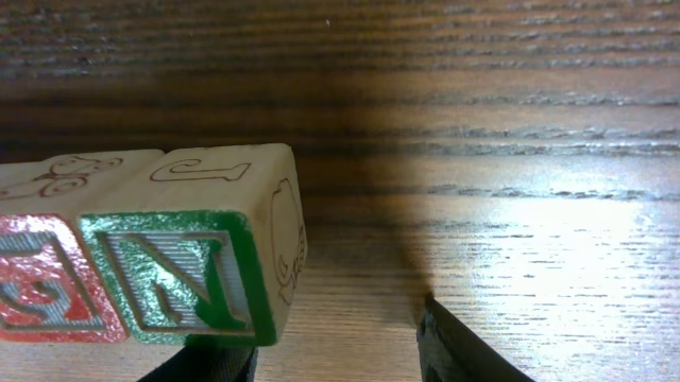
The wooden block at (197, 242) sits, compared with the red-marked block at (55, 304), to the right in the photo.
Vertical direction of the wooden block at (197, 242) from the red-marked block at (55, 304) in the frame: up
